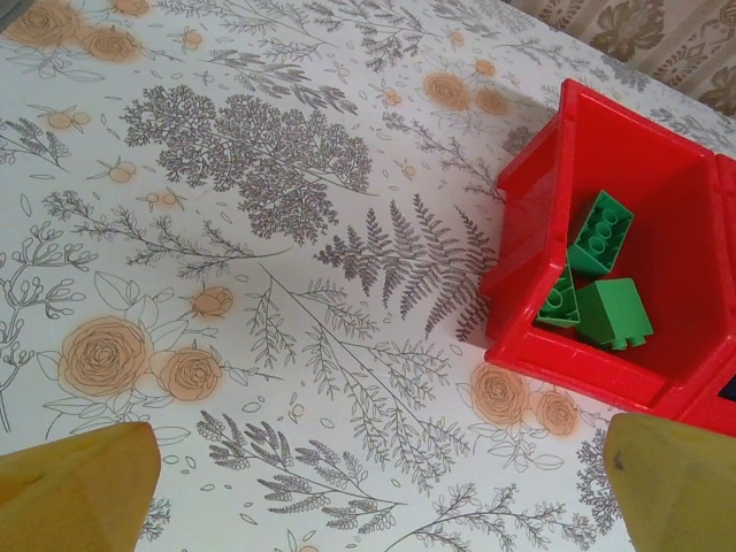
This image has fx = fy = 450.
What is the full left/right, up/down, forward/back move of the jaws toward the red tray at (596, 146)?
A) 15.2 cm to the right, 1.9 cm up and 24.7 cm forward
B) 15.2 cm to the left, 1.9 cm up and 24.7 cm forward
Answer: A
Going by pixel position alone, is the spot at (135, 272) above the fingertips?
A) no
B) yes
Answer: B
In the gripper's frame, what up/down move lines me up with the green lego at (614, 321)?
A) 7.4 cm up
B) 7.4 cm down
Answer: B
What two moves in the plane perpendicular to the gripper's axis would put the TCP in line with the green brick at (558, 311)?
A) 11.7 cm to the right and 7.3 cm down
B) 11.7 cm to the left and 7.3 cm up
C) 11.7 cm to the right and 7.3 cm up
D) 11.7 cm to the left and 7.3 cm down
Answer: A
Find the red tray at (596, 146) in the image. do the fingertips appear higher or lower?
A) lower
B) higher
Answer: A
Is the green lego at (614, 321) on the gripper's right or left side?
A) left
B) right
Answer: B
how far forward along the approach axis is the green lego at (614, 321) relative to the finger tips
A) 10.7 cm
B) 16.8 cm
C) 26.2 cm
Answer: B
